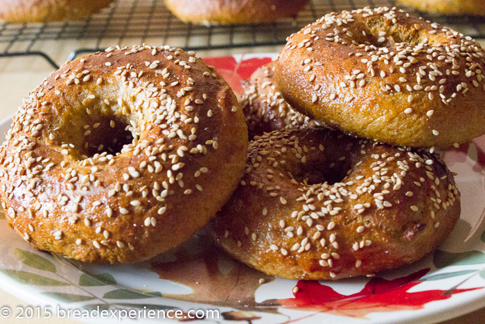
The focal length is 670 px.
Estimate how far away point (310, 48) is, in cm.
30.4
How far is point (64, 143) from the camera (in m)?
0.29
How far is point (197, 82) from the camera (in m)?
0.28
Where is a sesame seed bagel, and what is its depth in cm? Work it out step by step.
Pixel: (334, 206)
Edges: (218, 212), (459, 200)
Span in the image = √((459 - 218)² + (212 - 200)²) = 241 px
True span ≈ 10.0 cm
Depth = focal length · true span / span in the image = 670 · 10.0 / 241 = 27.8 cm
